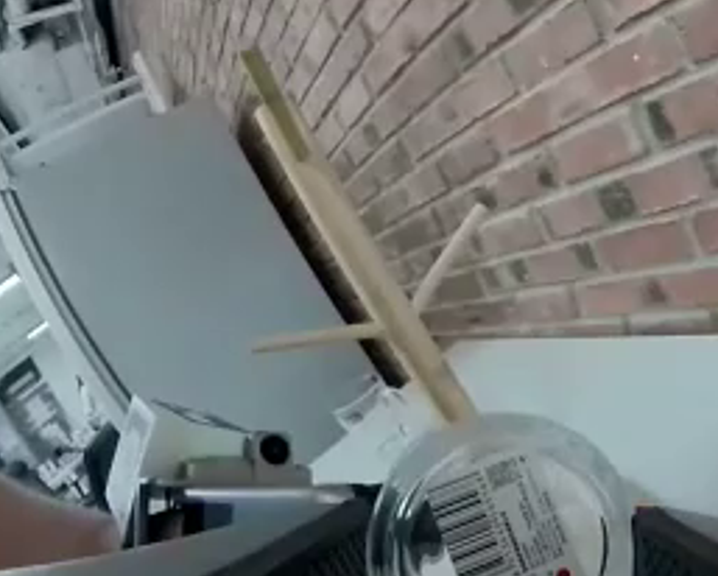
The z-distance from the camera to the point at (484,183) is 53.4 centimeters.
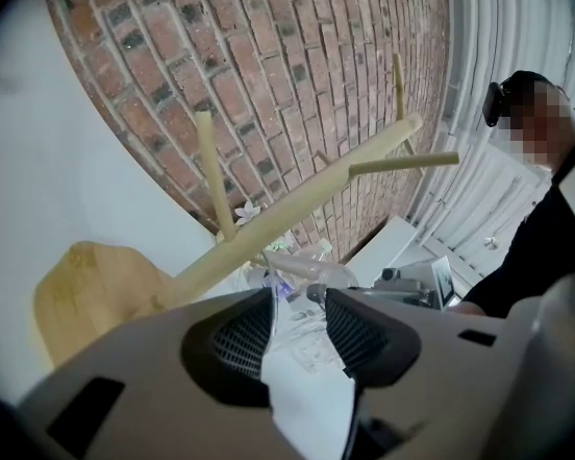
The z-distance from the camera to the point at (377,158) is 10.6 centimeters.
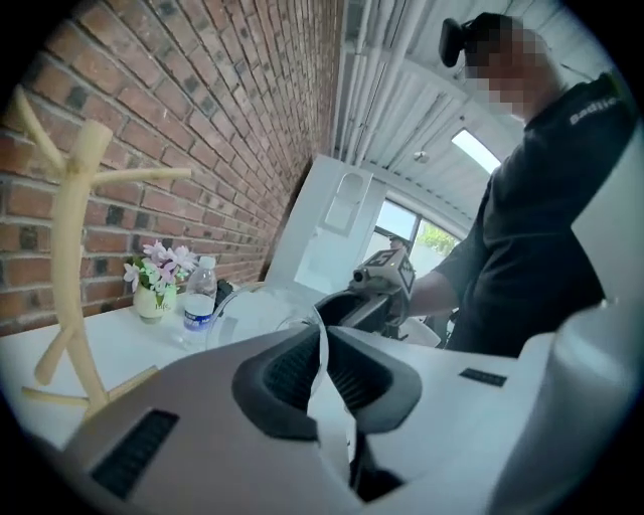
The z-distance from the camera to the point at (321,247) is 257.6 centimeters.
